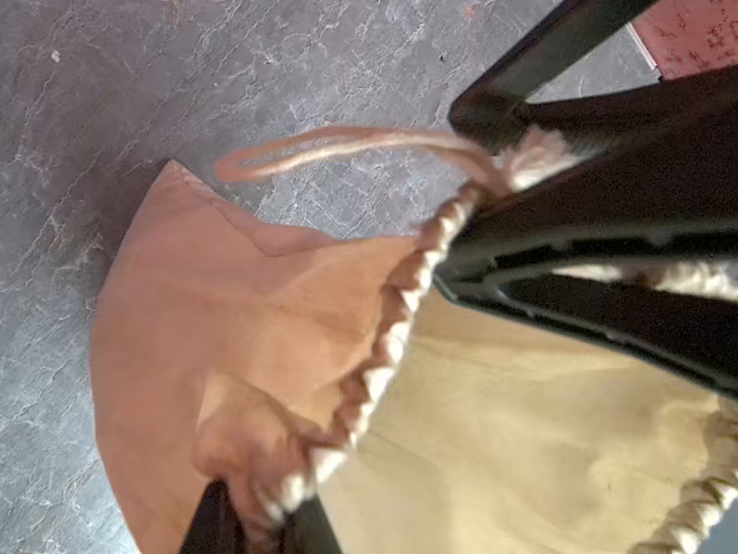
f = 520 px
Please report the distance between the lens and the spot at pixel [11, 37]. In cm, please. Its depth is about 29.1 centimetres.
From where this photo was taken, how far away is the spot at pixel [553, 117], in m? About 0.127 metres from the camera.
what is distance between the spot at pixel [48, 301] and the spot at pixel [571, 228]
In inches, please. It comes to 13.0 inches.
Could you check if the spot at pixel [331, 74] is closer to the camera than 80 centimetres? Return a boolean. true
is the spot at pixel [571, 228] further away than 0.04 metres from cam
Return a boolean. true
